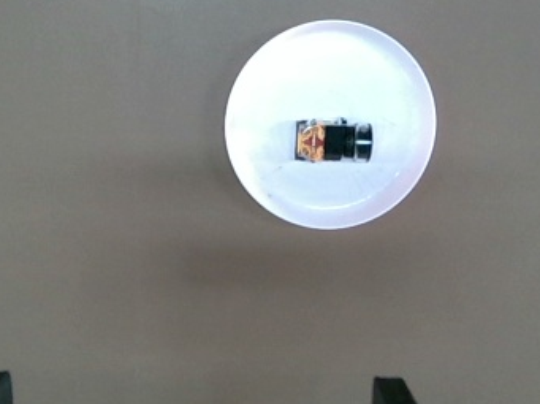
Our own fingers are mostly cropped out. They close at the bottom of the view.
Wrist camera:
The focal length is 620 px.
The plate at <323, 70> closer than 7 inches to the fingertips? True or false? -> False
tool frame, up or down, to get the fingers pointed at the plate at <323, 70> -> Up
